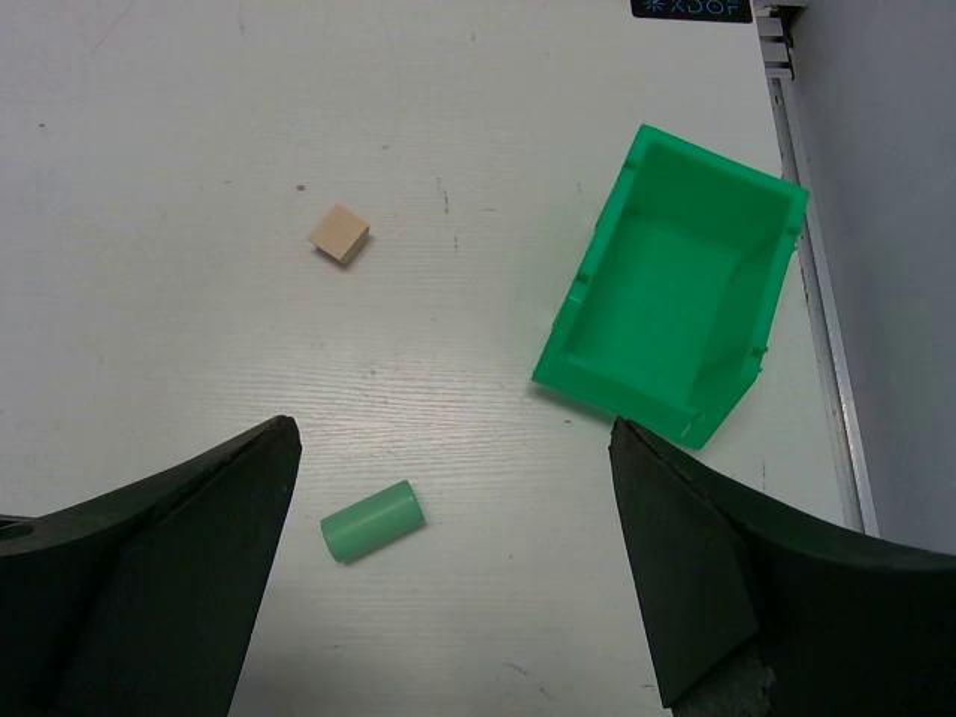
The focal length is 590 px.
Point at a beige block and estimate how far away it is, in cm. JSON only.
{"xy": [339, 235], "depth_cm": 42.0}
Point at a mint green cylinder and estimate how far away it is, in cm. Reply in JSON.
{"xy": [386, 516], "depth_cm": 36.3}
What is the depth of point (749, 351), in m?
0.35
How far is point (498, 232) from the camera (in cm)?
44.8
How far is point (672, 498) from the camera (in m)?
0.10
